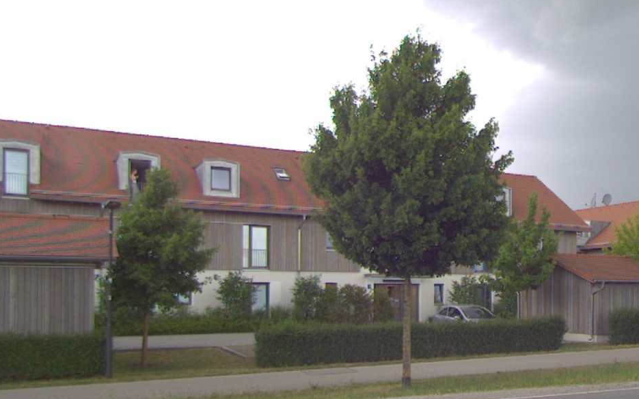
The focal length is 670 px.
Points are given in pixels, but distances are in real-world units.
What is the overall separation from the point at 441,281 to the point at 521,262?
1261cm

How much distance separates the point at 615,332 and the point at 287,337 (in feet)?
41.9

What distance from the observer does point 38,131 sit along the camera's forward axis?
121ft

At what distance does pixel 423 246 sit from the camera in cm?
1381

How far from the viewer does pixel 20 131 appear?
36253mm

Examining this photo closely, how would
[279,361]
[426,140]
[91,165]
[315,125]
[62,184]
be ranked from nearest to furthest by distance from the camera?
[426,140] → [315,125] → [279,361] → [62,184] → [91,165]

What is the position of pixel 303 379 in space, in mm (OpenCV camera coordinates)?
(-362, 4048, 15675)

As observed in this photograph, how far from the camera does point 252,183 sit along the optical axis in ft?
121

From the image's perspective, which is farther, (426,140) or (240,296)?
(240,296)

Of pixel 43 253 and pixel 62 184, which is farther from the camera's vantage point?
pixel 62 184

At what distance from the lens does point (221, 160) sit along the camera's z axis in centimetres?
3558

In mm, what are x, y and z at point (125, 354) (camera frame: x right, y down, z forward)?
(-6311, 4980, 23141)

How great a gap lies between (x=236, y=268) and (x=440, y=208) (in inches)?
844

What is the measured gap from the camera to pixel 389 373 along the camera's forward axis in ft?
53.3

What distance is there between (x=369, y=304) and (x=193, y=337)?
413 inches

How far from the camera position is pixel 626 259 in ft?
91.8

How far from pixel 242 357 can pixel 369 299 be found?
1469 centimetres

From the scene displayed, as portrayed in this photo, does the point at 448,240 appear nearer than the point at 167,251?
Yes

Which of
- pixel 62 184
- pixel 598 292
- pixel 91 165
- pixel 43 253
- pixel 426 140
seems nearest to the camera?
pixel 426 140

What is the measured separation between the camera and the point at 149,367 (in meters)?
19.9

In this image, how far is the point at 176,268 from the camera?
845 inches

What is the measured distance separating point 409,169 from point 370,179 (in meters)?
0.91

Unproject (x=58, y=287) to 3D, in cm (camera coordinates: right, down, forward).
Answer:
(-651, 222, 1823)
